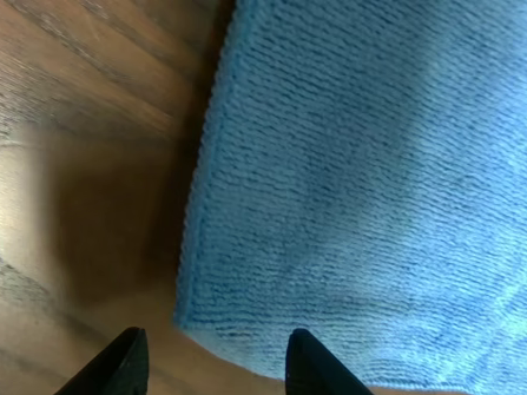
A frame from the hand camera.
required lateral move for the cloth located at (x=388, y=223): Right.
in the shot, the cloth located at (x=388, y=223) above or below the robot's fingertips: Above.
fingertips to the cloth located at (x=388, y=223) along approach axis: 0.04 meters.
